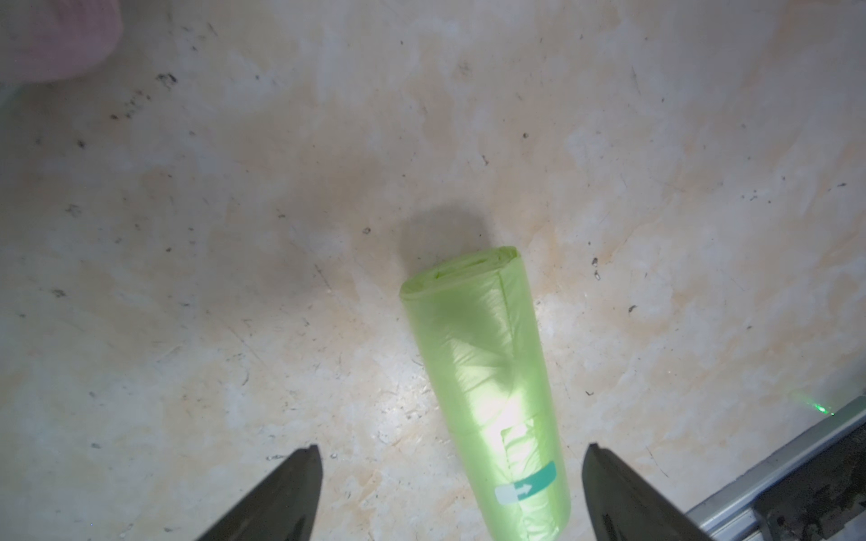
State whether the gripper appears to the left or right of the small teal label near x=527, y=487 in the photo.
Left
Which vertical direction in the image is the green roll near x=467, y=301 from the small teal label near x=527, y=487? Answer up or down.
Up
